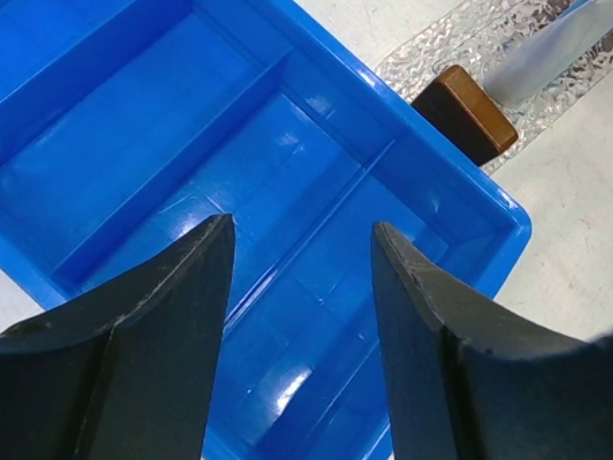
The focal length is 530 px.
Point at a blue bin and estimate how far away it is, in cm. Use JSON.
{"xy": [107, 84], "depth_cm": 34.3}
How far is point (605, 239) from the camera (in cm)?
40.6
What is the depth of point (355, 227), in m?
0.357
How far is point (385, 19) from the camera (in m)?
0.416
